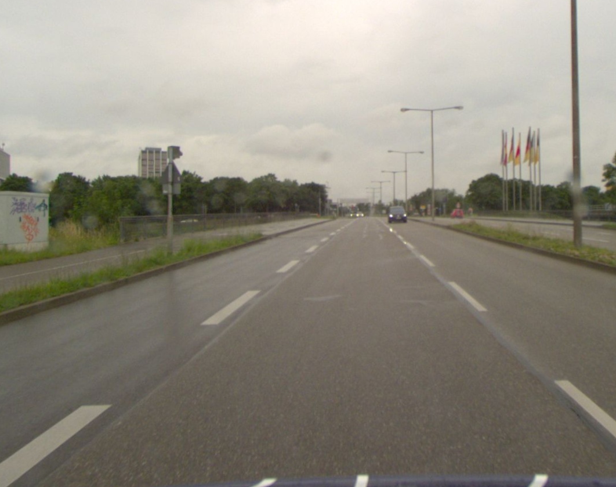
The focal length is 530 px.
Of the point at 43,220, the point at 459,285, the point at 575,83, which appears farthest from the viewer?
the point at 43,220

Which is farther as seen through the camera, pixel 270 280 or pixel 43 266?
pixel 43 266

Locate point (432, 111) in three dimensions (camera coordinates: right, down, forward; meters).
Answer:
(11.64, -12.01, 46.32)

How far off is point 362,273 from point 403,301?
13.0 ft

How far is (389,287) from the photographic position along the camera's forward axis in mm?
10848

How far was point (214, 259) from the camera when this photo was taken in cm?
1912

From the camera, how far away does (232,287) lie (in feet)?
38.9

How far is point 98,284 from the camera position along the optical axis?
12132 mm

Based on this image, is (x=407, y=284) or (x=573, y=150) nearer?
(x=407, y=284)

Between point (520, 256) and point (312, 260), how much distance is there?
6471mm

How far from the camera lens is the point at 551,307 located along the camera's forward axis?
800 centimetres

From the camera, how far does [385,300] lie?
30.7 ft

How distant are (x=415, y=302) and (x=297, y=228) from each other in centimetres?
3168

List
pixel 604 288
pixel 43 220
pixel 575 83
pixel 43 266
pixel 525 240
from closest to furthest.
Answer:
1. pixel 604 288
2. pixel 575 83
3. pixel 43 266
4. pixel 525 240
5. pixel 43 220

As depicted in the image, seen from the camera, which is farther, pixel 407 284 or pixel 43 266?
pixel 43 266

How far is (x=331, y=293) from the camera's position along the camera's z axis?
34.3ft

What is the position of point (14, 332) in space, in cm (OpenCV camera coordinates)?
(-436, 131, 865)

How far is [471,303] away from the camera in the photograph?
8.60 metres

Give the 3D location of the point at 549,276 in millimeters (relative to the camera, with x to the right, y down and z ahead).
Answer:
(5490, 736, 11398)

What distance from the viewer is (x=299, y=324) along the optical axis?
25.4 ft

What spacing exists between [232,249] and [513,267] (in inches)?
462

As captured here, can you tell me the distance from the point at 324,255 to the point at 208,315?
32.9 ft

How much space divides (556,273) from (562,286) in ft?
5.67
